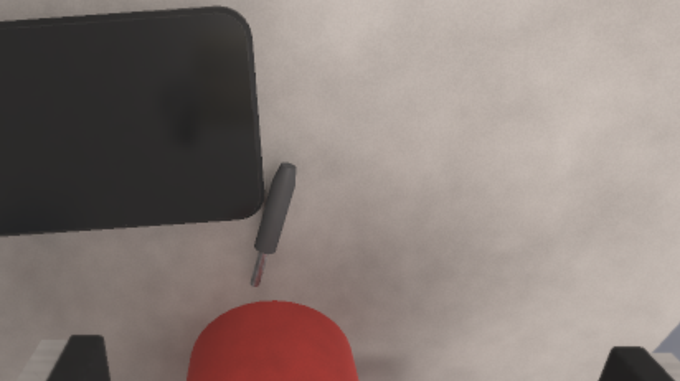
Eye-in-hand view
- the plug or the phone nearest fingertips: the plug
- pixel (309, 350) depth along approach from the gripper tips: 6.7 centimeters
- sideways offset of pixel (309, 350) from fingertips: 0.5 centimeters left
